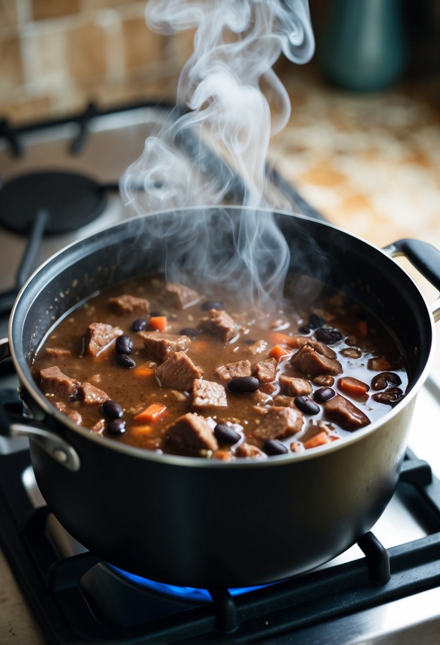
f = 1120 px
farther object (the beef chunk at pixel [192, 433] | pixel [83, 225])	Pixel [83, 225]
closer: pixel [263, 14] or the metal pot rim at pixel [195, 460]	The metal pot rim at pixel [195, 460]
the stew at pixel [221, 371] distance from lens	69 centimetres
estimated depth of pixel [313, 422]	66 centimetres
